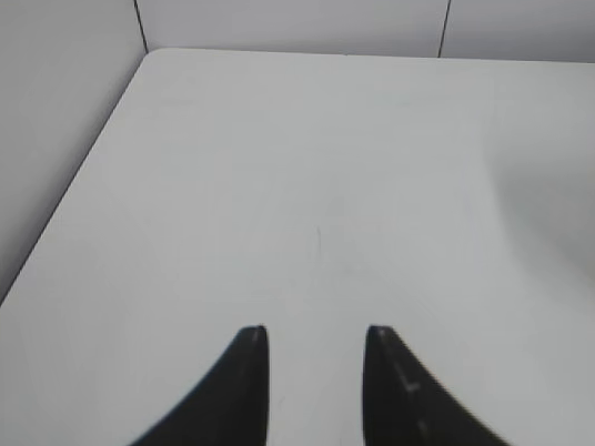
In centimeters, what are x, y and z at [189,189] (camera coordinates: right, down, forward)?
(-10.4, -3.3, 52.7)

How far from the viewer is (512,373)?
0.39 metres

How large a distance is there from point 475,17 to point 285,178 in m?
0.36

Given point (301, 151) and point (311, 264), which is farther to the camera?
point (301, 151)

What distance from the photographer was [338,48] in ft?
2.40

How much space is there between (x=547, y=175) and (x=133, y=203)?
0.40 meters

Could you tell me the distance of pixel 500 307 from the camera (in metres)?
0.43

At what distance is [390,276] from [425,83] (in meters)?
0.30

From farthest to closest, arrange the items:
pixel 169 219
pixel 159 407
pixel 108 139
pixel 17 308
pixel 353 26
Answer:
pixel 353 26, pixel 108 139, pixel 169 219, pixel 17 308, pixel 159 407

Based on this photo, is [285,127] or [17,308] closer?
[17,308]

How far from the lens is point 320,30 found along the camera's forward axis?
71.4cm

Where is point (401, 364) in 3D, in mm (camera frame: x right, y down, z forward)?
(19, 25, 98)

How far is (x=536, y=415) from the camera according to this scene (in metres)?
0.37

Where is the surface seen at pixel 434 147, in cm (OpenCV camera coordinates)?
(14.3, -7.9, 56.8)

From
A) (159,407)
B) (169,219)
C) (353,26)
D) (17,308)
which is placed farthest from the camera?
(353,26)

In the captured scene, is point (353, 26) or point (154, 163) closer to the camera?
point (154, 163)

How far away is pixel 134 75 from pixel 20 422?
1.438 feet

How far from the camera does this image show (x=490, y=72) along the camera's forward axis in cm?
66.7

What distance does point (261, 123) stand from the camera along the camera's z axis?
1.966 feet

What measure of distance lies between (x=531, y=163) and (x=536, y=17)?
257 mm

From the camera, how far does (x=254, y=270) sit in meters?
0.46

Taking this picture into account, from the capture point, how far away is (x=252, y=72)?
0.68 m

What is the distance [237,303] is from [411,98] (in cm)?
33.8
